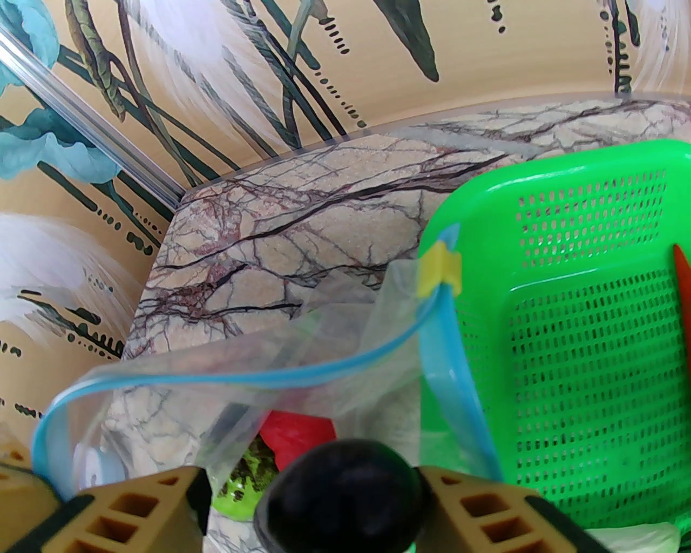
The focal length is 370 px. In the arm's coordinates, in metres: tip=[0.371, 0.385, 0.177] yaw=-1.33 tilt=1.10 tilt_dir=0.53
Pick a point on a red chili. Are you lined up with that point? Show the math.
Red chili: pixel (291, 435)
Going straight down, the gripper lands at: (320, 460)
Offset right in the picture ≈ -0.085 m
Offset up in the picture ≈ 0.025 m
Picture right, in the arm's axes = (cos(yaw), sin(yaw)) = (cos(-1.33), sin(-1.33)) = (0.238, -0.971)
Picture up, in the arm's axes = (-sin(yaw), cos(yaw)) = (0.971, 0.238)
Move = offset right × picture right + offset up × picture up = -0.085 × (0.238, -0.971) + 0.025 × (0.971, 0.238) = (0.004, 0.088) m
New position = tip + move = (0.371, 0.385) + (0.004, 0.088) = (0.375, 0.473) m
Length of the move = √(0.004² + 0.088²) = 0.088 m
Lined up (within 0.02 m)? 0.088 ≥ 0.02, so no
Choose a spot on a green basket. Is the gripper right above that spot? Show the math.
Green basket: pixel (569, 311)
Going straight down, the gripper lands at: (320, 460)
Offset right in the picture ≈ 0.116 m
Offset up in the picture ≈ 0.085 m
Picture right, in the arm's axes = (cos(yaw), sin(yaw)) = (cos(-1.33), sin(-1.33)) = (0.238, -0.971)
Picture up, in the arm's axes = (-sin(yaw), cos(yaw)) = (0.971, 0.238)
Move = offset right × picture right + offset up × picture up = 0.116 × (0.238, -0.971) + 0.085 × (0.971, 0.238) = (0.110, -0.092) m
New position = tip + move = (0.371, 0.385) + (0.110, -0.092) = (0.481, 0.293) m
Length of the move = √(0.110² + (-0.092)²) = 0.143 m
Lined up (within 0.02 m)? 0.143 ≥ 0.02, so no
